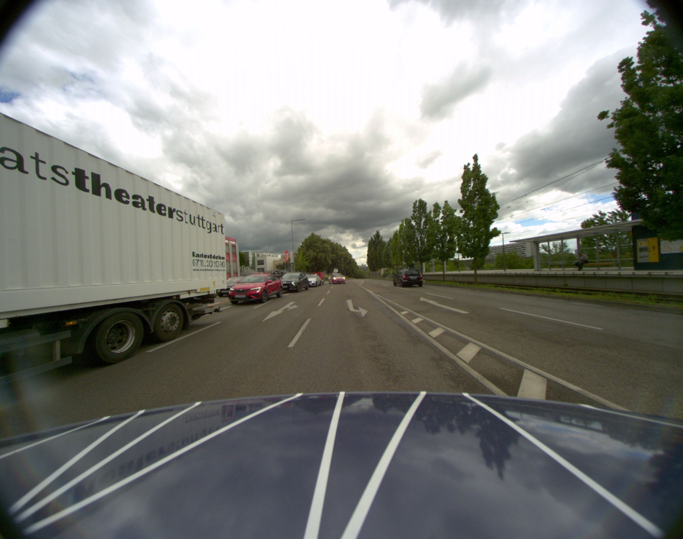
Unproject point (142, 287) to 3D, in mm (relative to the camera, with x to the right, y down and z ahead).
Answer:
(-4182, 306, 4999)

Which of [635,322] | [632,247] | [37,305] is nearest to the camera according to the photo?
[37,305]

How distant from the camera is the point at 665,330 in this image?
566cm

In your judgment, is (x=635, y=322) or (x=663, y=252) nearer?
(x=635, y=322)

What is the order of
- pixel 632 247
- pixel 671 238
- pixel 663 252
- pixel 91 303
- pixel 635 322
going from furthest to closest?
pixel 632 247 → pixel 663 252 → pixel 671 238 → pixel 635 322 → pixel 91 303

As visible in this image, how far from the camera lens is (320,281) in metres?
27.7

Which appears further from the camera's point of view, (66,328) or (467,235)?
(467,235)

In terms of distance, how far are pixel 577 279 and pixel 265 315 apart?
19772 mm

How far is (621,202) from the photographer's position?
25.8ft

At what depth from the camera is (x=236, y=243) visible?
1676 inches

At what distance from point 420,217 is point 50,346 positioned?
28974mm

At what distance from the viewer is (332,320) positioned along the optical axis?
26.9 feet

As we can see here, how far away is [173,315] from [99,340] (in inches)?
73.4

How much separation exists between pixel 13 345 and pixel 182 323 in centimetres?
311

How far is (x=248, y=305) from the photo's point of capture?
510 inches

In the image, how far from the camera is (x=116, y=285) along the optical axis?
4442mm

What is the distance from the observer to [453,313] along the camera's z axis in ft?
28.7

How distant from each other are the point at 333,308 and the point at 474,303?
255 inches

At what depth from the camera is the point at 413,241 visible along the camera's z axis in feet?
98.0

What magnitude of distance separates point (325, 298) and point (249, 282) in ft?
15.1

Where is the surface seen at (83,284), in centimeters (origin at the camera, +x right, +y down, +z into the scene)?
(-421, 19, 388)

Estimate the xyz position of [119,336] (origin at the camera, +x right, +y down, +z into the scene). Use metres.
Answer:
(-4.29, 1.23, 4.61)

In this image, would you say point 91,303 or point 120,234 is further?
point 120,234
